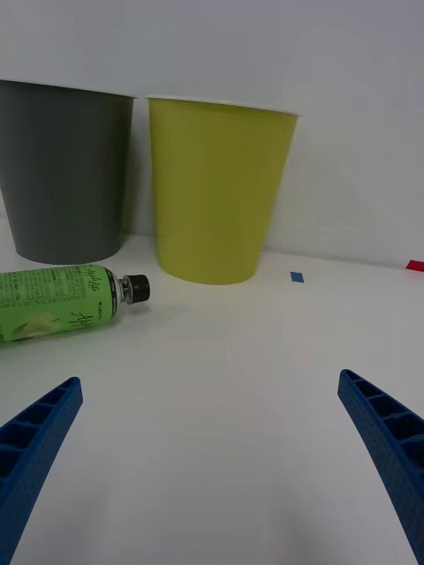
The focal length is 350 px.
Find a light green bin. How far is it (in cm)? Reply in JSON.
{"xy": [220, 190], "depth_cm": 42.1}
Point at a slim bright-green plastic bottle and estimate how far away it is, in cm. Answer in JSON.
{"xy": [62, 302], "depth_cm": 32.0}
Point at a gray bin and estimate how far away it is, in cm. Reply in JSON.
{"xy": [64, 172], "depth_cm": 43.5}
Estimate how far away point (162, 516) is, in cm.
20.4
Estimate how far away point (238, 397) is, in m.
0.299
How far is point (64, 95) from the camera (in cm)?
38.5
